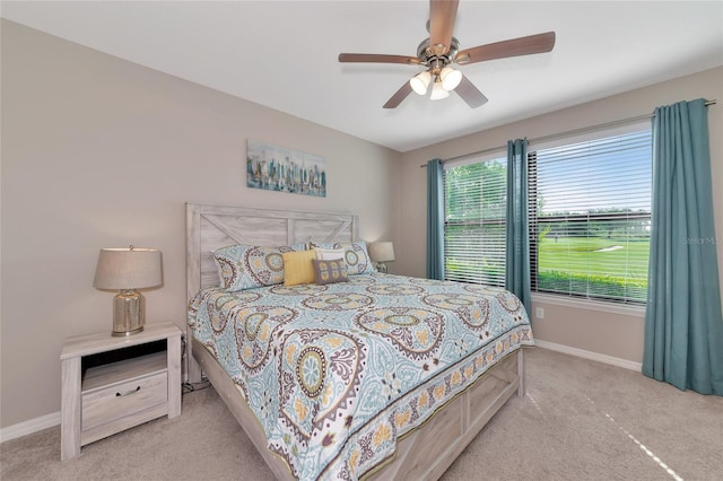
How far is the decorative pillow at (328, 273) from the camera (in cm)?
253.3
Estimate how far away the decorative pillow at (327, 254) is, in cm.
270.7
